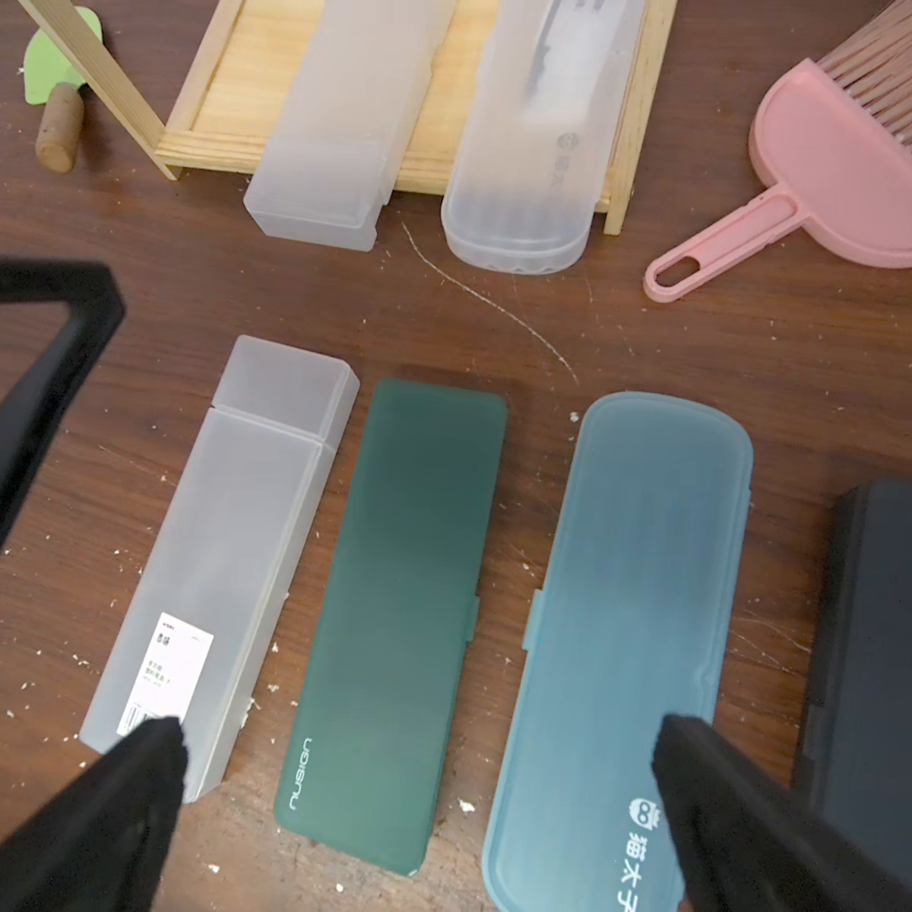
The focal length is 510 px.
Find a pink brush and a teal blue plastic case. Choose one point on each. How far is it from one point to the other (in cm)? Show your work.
Pink brush: pixel (910, 140), depth ≈ 26.0 cm
Teal blue plastic case: pixel (631, 603), depth ≈ 22.6 cm
Offset across the image ≈ 26.3 cm
Depth offset = 26.0 − 22.6 = 3.4 cm
Total distance = √(offset across the image² + depth offset²) = √(26.3² + 3.4²) = 26.5 cm
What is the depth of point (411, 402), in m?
0.265
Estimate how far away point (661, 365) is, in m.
0.265
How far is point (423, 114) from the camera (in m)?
0.316
